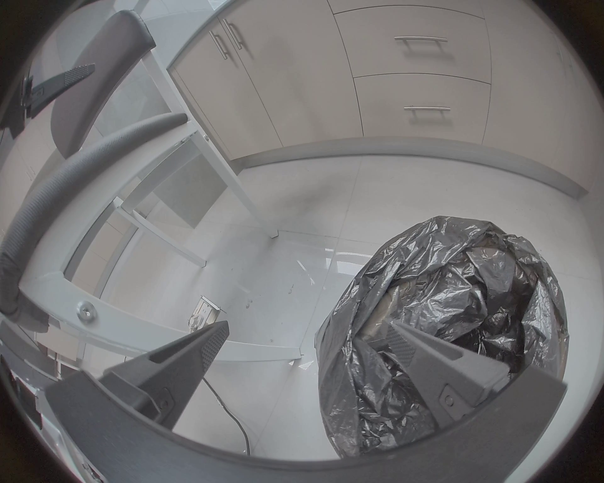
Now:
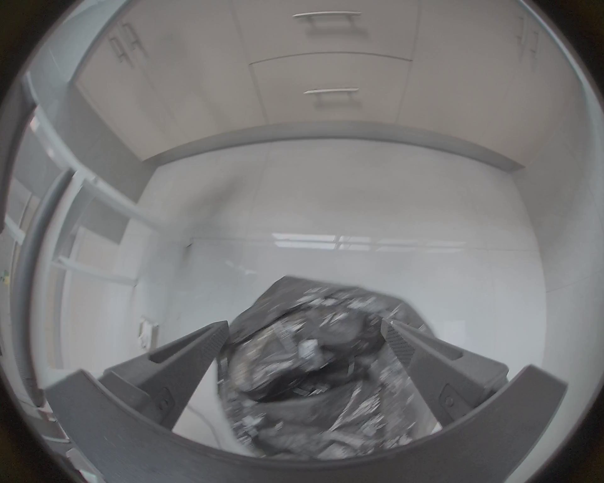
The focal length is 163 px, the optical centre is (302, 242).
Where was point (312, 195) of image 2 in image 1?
[408, 205]
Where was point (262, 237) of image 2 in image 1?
[358, 238]
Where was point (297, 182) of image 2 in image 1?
[392, 192]
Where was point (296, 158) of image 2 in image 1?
[388, 172]
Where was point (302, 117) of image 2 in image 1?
[397, 133]
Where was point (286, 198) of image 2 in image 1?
[383, 205]
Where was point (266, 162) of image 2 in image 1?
[359, 173]
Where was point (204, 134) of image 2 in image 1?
[300, 141]
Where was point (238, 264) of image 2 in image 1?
[330, 261]
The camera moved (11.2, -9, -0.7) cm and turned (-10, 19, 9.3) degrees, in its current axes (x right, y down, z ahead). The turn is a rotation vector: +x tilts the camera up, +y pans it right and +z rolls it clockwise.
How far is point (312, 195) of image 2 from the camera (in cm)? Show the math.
Same point in image 1: (408, 205)
Lens distortion: too large to triangulate
Depth ≈ 49.9 cm
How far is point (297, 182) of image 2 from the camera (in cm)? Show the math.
Same point in image 1: (392, 192)
Lens distortion: too large to triangulate
Depth ≈ 52.6 cm
